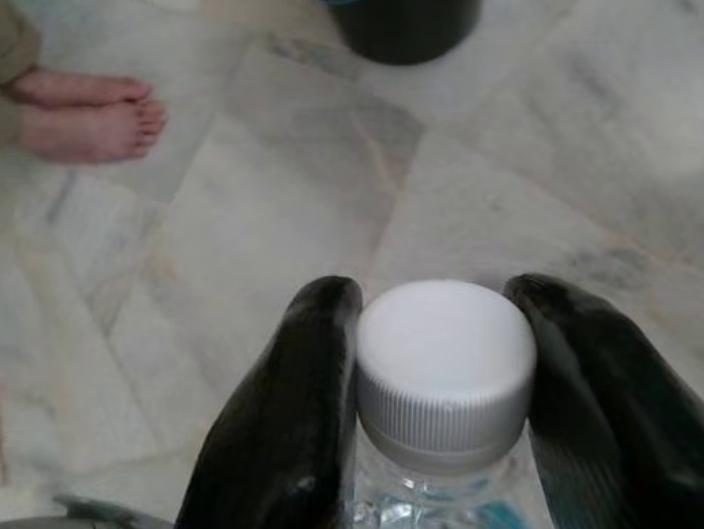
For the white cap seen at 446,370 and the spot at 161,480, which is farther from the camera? The spot at 161,480 is the more distant one.
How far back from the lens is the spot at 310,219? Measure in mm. 785 millimetres, roughly.
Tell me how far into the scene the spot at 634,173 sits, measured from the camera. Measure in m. Around 0.706 metres.
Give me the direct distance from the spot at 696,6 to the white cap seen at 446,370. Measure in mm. Estimated: 936 millimetres.
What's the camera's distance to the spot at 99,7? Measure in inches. The spot at 99,7 sits about 37.6 inches away.
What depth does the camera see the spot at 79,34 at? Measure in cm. 95.2 centimetres from the camera.
